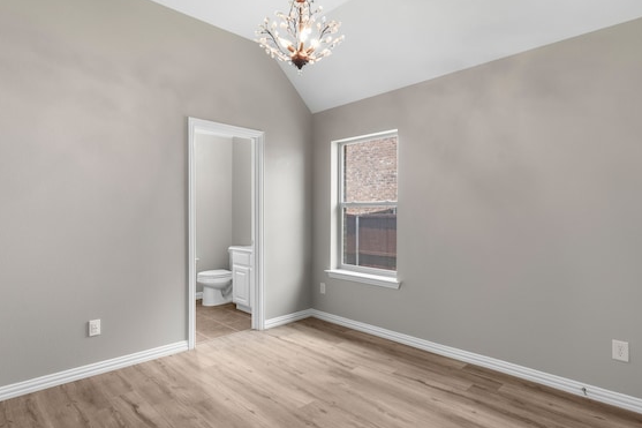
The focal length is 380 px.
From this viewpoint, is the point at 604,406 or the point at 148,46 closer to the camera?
the point at 604,406

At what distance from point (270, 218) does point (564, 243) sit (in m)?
2.70

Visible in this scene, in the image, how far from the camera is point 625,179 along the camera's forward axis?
2.57 m

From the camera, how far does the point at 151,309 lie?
3227 mm

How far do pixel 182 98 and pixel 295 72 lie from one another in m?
1.31

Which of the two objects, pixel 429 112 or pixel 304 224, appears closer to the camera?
pixel 429 112

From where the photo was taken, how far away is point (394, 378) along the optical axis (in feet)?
9.65

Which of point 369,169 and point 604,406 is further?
point 369,169

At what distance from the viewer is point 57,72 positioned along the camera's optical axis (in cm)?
270

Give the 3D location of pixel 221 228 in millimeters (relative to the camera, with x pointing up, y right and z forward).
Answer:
(-240, -1583, 5901)

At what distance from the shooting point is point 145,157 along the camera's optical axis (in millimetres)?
3174

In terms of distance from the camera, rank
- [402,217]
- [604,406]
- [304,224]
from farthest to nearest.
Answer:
[304,224] > [402,217] > [604,406]

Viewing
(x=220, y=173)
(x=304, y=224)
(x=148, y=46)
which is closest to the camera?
(x=148, y=46)

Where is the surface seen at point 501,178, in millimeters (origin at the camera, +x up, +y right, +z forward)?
(286, 1448, 3084)

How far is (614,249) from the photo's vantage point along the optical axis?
2614mm

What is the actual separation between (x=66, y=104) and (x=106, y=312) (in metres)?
1.64

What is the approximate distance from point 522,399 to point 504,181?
1599 millimetres

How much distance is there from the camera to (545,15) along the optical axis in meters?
2.67

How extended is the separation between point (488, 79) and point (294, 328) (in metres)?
3.08

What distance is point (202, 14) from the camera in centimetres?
340

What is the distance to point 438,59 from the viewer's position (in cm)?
329

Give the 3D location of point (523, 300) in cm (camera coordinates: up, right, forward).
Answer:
(-67, 157, 299)

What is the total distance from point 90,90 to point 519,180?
11.2 feet
